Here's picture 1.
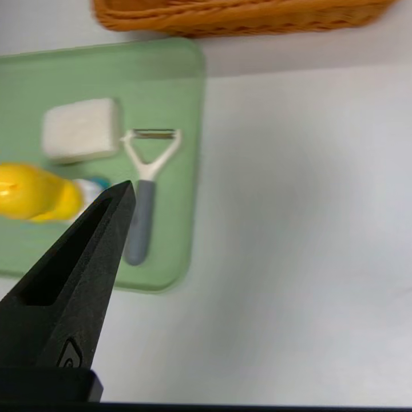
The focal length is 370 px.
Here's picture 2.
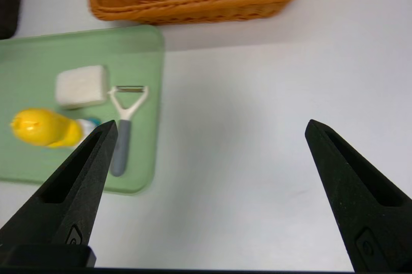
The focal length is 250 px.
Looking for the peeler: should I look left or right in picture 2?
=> left
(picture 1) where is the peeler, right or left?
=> left
